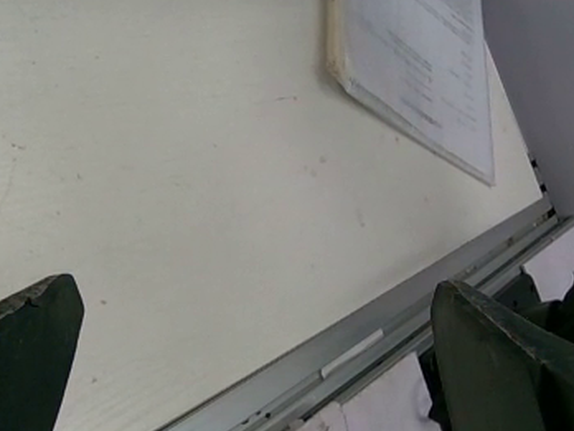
Is the separation between the spot at pixel (9, 103) and the camera under 15 cm?
no
Please report the distance between the lens and the spot at pixel (355, 43).
51.2 cm
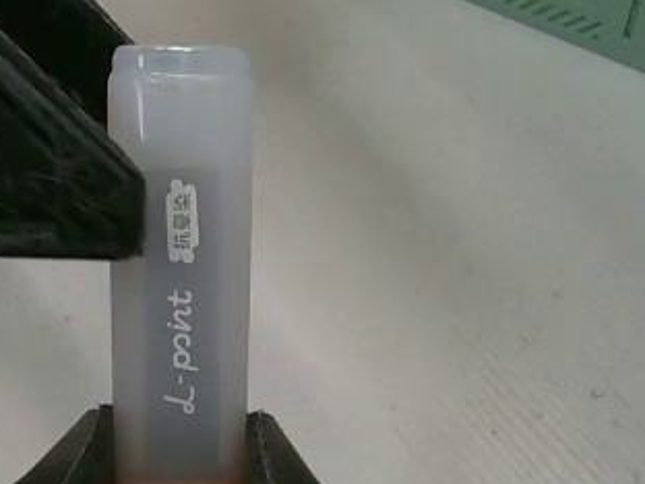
Is the separation between the spot at pixel (275, 162) and the camera under 24 cm?
no
Please report the distance between the lens and the spot at pixel (185, 402).
12.7 cm
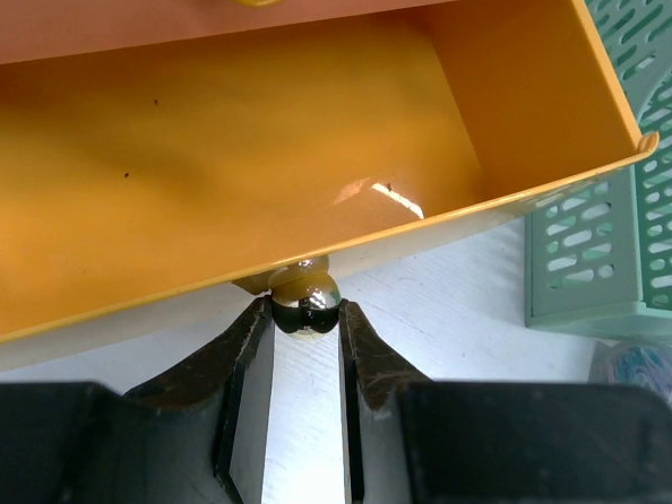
Is the separation between the spot at pixel (608, 233) and the camera under 50 cm?
yes
Please report the distance between the lens and the spot at pixel (578, 296).
25.8 cm
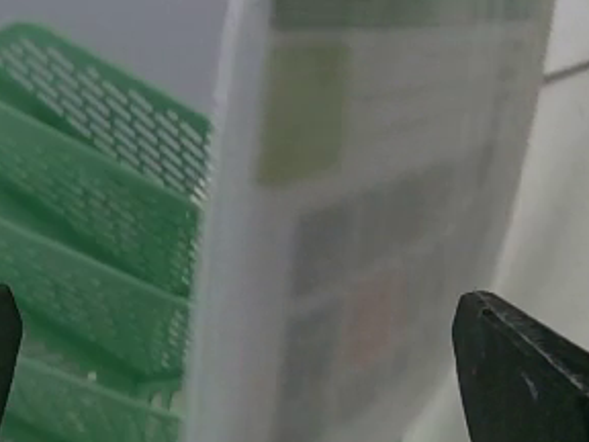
Is the separation between the spot at pixel (538, 232) and the camera under 25 cm?
no
Please report the distance between the lens and the spot at pixel (491, 385).
12.7 cm
